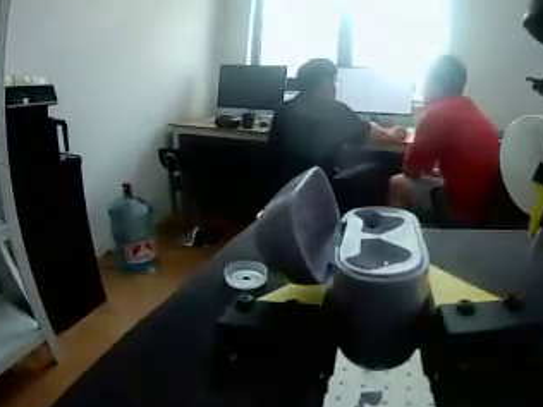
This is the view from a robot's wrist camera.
Find the real distance, not the image one, between the spot at (358, 138) and the spot at (150, 229).
[A] 1.93 meters [B] 1.26 meters [C] 0.82 meters [D] 2.98 meters
=> [B] 1.26 meters
How far would I have to move to get from the spot at (224, 59) to the spot at (248, 267) in a straight line?
[A] 1.88 meters [B] 4.08 meters [C] 2.77 meters
=> [C] 2.77 meters
Give me the range from the camera to the spot at (358, 138).
[A] 1.80 meters [B] 0.95 meters
=> [A] 1.80 meters
Which is further into the scene, the spot at (224, 59) or the spot at (378, 0)?
[A] the spot at (224, 59) [B] the spot at (378, 0)
=> [A] the spot at (224, 59)
Which one is more distant from the lens: the spot at (248, 267) or the spot at (150, 229)?
[A] the spot at (248, 267) [B] the spot at (150, 229)
=> [B] the spot at (150, 229)
